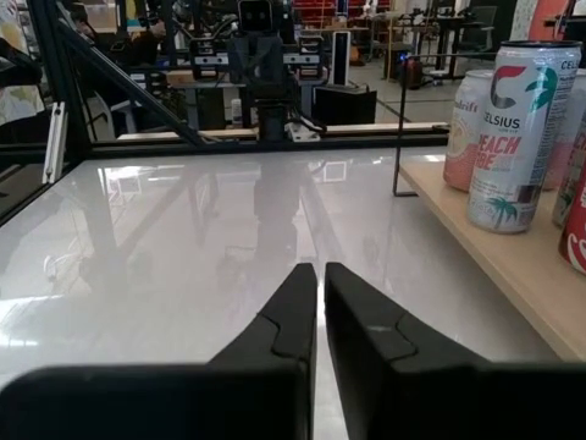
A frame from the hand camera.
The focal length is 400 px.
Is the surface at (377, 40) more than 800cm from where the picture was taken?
nope

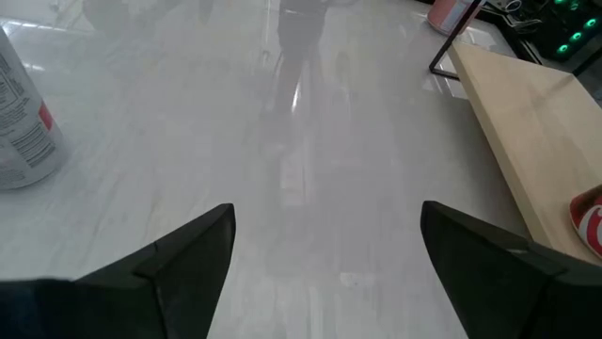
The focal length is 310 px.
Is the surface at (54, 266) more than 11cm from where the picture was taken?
yep

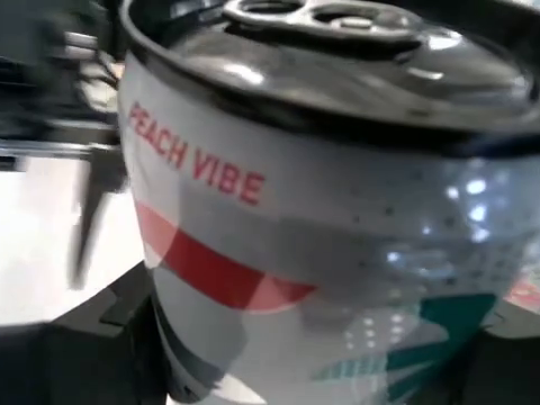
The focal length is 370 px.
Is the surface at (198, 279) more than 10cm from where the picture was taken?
nope

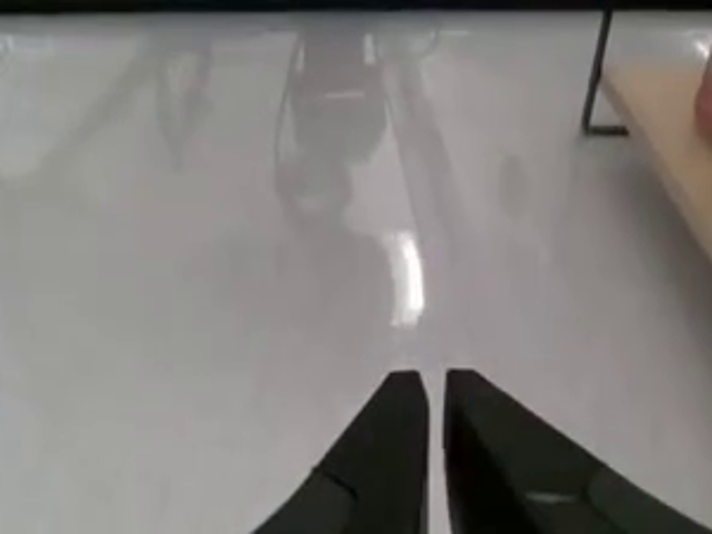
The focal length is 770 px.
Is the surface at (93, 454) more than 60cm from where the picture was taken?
nope

